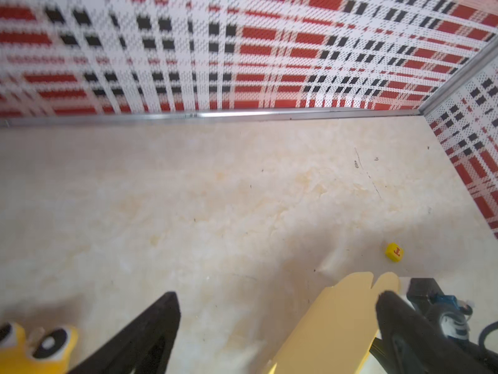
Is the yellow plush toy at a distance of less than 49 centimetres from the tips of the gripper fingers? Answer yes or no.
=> Yes.
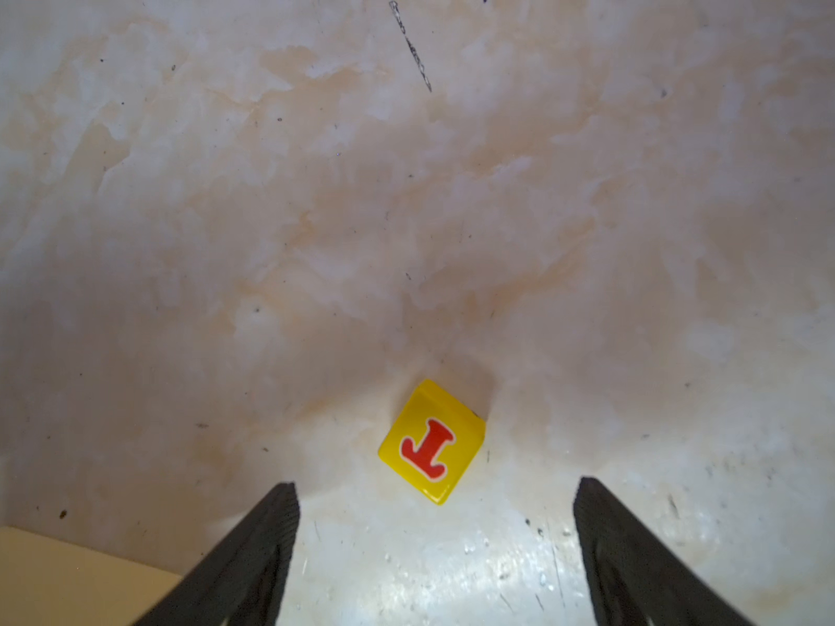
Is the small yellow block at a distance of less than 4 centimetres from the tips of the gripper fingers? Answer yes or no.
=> Yes.
